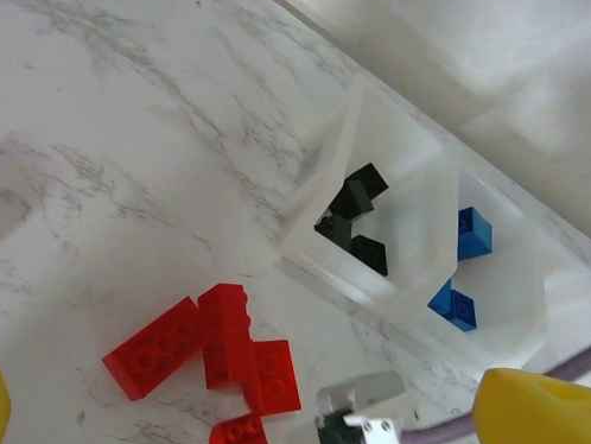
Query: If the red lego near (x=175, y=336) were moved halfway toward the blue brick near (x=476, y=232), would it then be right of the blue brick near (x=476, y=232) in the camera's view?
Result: no
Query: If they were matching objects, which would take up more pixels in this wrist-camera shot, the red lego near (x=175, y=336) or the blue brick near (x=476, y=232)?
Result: the red lego
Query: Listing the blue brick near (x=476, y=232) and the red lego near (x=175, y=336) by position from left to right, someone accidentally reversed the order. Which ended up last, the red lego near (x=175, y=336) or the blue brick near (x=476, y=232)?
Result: the red lego
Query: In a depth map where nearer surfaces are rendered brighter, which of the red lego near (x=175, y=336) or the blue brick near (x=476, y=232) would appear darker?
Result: the blue brick
